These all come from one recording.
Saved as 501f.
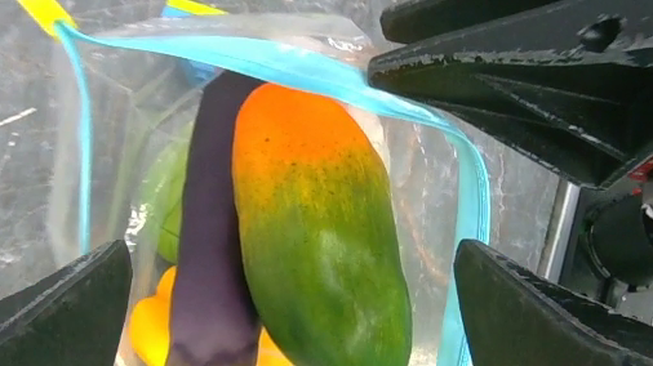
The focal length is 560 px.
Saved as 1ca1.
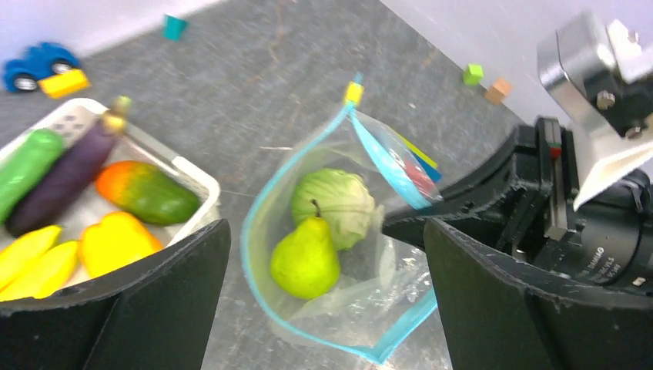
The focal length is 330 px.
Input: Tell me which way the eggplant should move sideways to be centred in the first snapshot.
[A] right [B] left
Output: [A]
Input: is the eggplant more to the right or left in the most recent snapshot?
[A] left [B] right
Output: [A]
